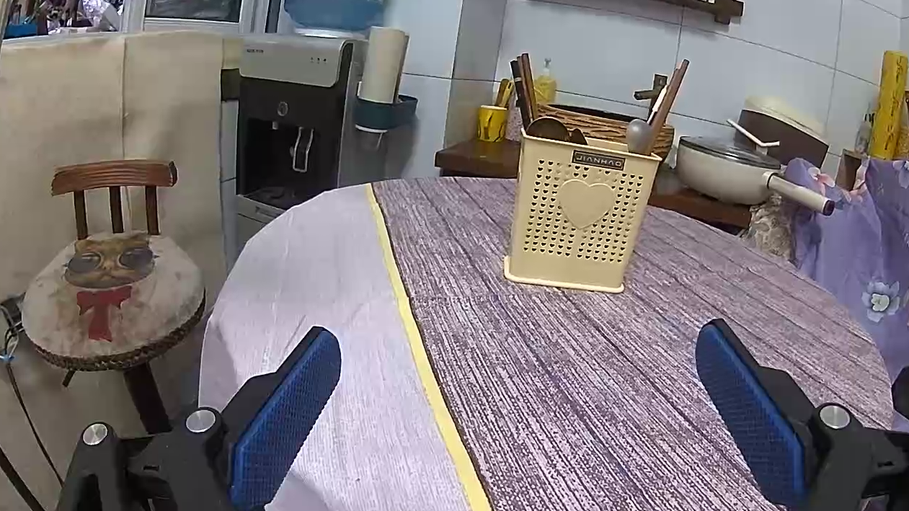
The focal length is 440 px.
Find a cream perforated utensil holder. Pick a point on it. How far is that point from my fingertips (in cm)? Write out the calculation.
Where the fingertips would meet: pixel (515, 315), depth ≈ 13.1 cm
Cream perforated utensil holder: pixel (581, 199), depth ≈ 43.2 cm
Ahead = object depth - fingertip depth = 43.2 - 13.1 = 30.1 cm
Right of the fingertips ≈ 6.4 cm
Down from the fingertips ≈ -3.6 cm
Straight-line distance = √(ahead² + right² + down²) = √(30.1² + 6.4² + (-3.6)²) = 31.0 cm
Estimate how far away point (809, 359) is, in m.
0.358
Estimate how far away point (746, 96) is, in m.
1.293
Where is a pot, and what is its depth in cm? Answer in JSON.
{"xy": [729, 173], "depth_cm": 93.4}
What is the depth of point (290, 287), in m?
0.358
